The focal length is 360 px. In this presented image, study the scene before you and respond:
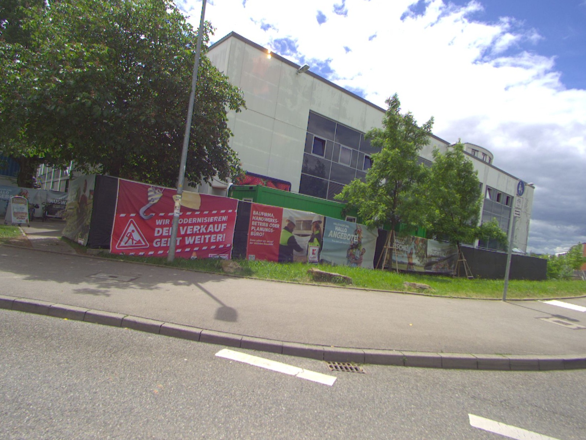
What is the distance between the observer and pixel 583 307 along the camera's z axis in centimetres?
1055

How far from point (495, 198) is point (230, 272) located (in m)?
37.3

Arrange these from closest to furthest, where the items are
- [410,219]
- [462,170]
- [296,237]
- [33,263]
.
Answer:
1. [33,263]
2. [296,237]
3. [410,219]
4. [462,170]

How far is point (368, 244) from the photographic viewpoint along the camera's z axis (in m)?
16.1

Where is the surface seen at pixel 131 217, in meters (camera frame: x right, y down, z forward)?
(-4.41, -0.06, 9.65)

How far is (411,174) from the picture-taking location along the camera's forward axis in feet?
51.7

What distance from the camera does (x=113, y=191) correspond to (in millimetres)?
9353

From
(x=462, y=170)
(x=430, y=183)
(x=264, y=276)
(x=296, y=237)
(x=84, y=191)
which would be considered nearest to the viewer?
(x=264, y=276)

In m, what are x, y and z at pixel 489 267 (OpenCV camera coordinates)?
(12.65, 3.00, 23.98)

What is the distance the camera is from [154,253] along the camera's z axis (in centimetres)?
996

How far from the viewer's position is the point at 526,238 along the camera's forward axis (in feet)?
146

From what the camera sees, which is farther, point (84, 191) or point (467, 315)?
point (84, 191)

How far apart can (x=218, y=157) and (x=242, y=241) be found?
2.61m

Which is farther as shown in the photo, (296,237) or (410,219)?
(410,219)

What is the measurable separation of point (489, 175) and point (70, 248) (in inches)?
1491

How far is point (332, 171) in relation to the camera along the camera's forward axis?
75.7ft

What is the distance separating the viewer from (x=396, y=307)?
747 cm

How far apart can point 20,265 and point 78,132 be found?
413 cm

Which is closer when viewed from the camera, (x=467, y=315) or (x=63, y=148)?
(x=467, y=315)

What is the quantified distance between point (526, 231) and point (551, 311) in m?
40.9

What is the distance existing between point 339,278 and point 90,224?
682cm

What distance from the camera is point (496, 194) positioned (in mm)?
38284

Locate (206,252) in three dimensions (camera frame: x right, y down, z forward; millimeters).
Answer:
(-2608, 950, 10781)
